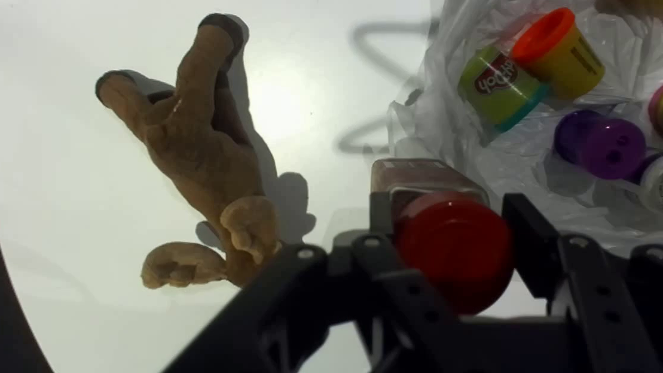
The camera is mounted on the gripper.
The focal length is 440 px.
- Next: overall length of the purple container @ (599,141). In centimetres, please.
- It comes to about 6.7 centimetres.
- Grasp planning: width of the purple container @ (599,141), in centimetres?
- Approximately 4.2 centimetres.
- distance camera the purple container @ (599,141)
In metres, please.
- Around 0.315 metres.
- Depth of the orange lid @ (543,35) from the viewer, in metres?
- That's 0.324 metres.
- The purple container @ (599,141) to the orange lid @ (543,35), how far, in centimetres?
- Roughly 8.7 centimetres in a straight line.
